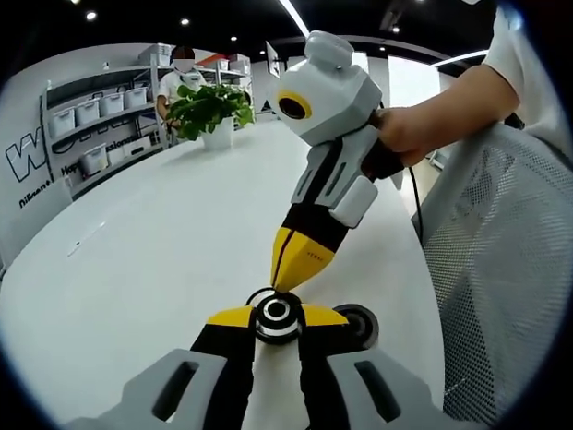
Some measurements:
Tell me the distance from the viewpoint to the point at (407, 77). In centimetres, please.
363 cm
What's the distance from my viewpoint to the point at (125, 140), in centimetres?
183 cm
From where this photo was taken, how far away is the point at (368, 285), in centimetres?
16 cm
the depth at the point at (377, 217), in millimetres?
258 mm
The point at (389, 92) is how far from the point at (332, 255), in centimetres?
598 cm
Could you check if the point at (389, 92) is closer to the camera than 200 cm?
no
